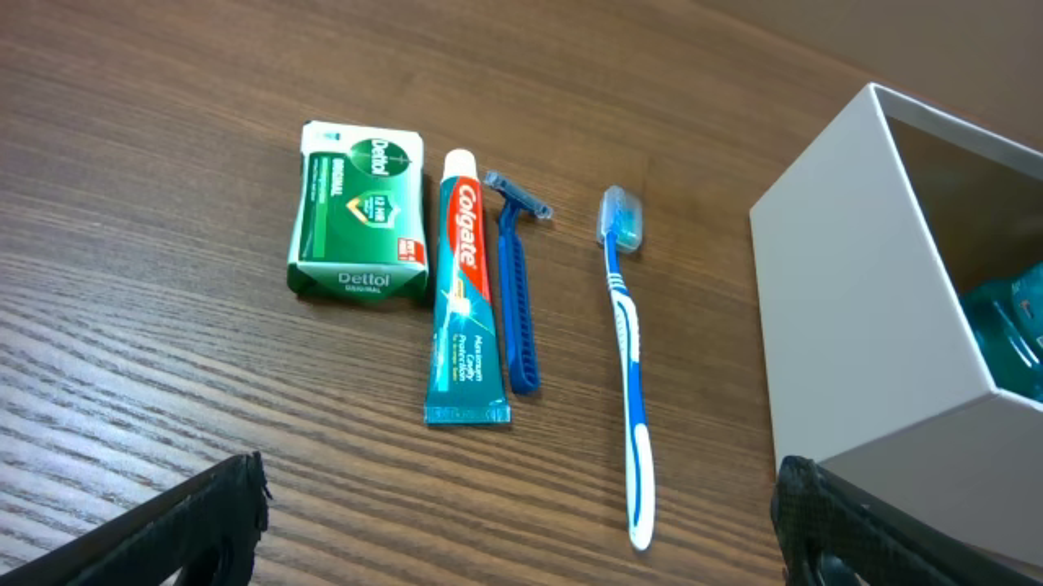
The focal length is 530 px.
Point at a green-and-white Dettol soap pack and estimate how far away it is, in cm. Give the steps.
Position in the image: (356, 246)
Edge pixels: (300, 206), (422, 219)
Apparent size = sqrt((422 - 300)**2 + (219 - 206)**2) = 123 px
Real size ~ 5.0 cm
Depth = focal length * real size / apparent size = 530 * 5.0 / 123 = 21.5 cm
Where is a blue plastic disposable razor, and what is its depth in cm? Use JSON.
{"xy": [523, 367], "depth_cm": 22.9}
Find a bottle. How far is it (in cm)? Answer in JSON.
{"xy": [1004, 301], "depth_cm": 30.8}
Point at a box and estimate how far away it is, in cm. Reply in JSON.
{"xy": [897, 218], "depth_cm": 21.6}
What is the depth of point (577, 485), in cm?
21.2
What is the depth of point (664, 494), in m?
0.221
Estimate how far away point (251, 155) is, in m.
0.261
